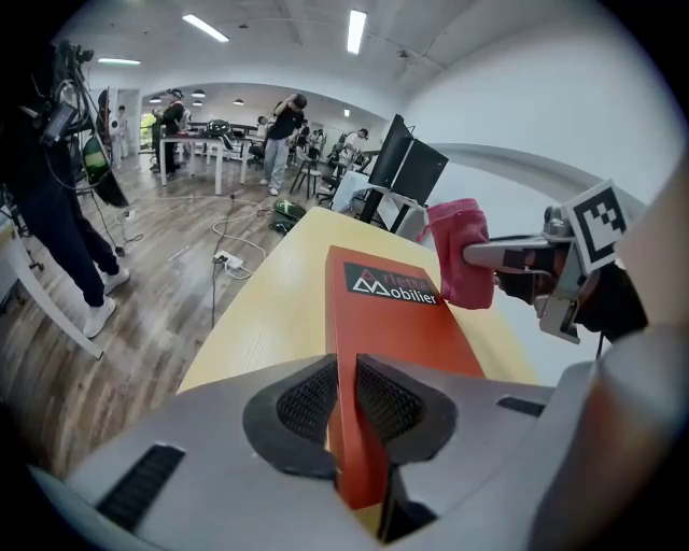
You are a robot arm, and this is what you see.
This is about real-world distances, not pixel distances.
<question>Measure the point at (481, 250) to the point at (211, 283), straight line. Reply in plain English.</question>
<answer>I get 50.4 inches.</answer>
<question>Measure the point at (362, 179) to the point at (436, 318), straight line. Reply in plain English.</question>
<answer>I get 57.3 inches.</answer>
<question>Measure the point at (462, 143) to the point at (424, 201), straight line. Reply in plain English.</question>
<answer>I get 28.4 inches.</answer>
